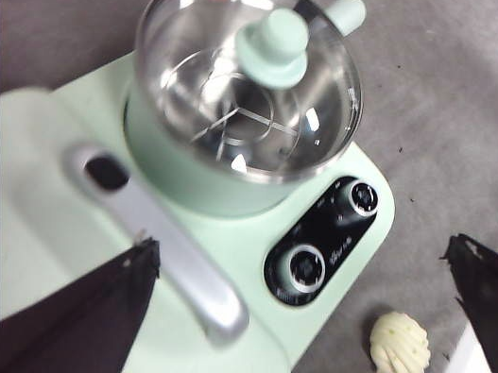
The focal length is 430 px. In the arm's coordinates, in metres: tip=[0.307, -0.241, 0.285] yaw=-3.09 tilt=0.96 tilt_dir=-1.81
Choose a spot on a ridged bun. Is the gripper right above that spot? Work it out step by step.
Ridged bun: at (401, 342)
Spot straight below the gripper: (211, 325)
Gap right in the picture: about 0.187 m
Gap up in the picture: about 0.010 m (measured in the arm's xy plane; from this camera angle, the point appears below the landing spot)
Picture right, in the arm's axes = (cos(yaw), sin(yaw)) = (cos(-3.09), sin(-3.09)) = (-0.999, -0.052)
Picture up, in the arm's axes = (-sin(yaw), cos(yaw)) = (0.052, -0.999)
Move = gap right * picture right + gap up * picture up = 0.187 * (-0.999, -0.052) + 0.010 * (0.052, -0.999) = (-0.186, -0.020) m
Target = tip + move = (0.307, -0.241) + (-0.186, -0.020) = (0.121, -0.261) m
Length of the move = sqrt((-0.186)^2 + (-0.020)^2) = 0.187 m
Lined up (within 0.02 m)? 0.187 >= 0.02, so no
